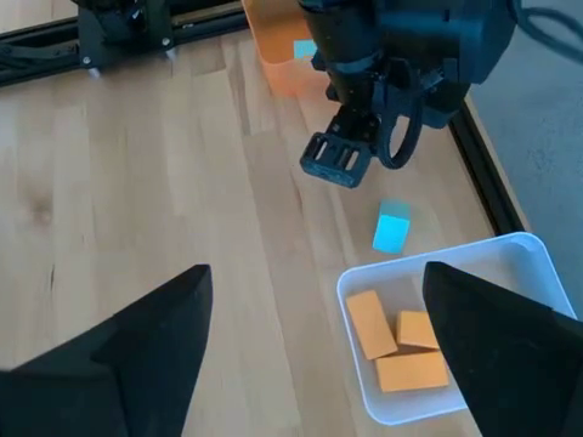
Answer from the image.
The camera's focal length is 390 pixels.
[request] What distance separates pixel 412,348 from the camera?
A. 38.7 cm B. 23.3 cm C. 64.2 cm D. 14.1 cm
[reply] A. 38.7 cm
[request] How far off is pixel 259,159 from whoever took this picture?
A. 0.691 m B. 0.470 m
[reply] B. 0.470 m
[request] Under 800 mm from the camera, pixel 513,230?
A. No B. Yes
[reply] B. Yes
